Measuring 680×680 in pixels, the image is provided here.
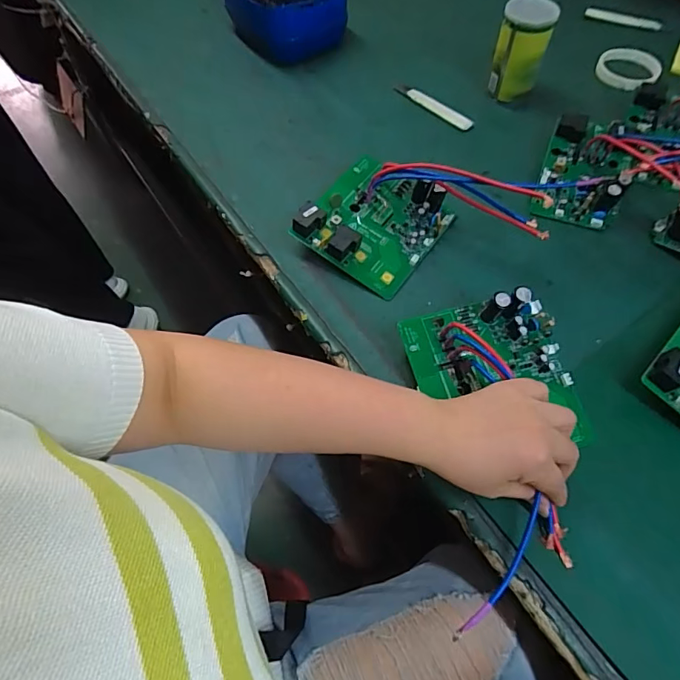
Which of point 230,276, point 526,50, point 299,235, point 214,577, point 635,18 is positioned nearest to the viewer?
point 214,577

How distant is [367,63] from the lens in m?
0.751

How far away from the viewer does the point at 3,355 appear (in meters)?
0.221

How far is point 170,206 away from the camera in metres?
1.376

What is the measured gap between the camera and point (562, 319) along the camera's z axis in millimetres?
489

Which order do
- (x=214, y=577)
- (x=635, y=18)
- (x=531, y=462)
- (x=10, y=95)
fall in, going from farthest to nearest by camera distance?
(x=10, y=95), (x=635, y=18), (x=531, y=462), (x=214, y=577)

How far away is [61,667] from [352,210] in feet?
1.598

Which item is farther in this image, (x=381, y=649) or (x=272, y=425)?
(x=381, y=649)

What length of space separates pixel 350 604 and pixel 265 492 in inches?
27.62

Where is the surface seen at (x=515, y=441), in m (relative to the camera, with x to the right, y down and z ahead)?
(0.124, 0.072, 0.332)

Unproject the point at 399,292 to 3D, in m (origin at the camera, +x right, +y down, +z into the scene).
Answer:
(0.065, -0.052, 0.513)

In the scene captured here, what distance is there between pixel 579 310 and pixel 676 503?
20.1cm

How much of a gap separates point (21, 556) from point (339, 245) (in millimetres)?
397

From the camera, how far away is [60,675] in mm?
164

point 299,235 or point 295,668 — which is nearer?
point 295,668

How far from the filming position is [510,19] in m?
0.595

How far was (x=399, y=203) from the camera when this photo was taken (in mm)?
563

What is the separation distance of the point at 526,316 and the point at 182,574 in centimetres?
36.5

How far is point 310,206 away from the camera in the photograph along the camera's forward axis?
0.519 meters

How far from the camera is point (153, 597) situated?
8.11 inches

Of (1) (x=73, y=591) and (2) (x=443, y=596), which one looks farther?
(2) (x=443, y=596)

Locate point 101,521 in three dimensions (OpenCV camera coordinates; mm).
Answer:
(-106, 80, 207)

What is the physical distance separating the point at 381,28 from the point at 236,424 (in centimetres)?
85.3
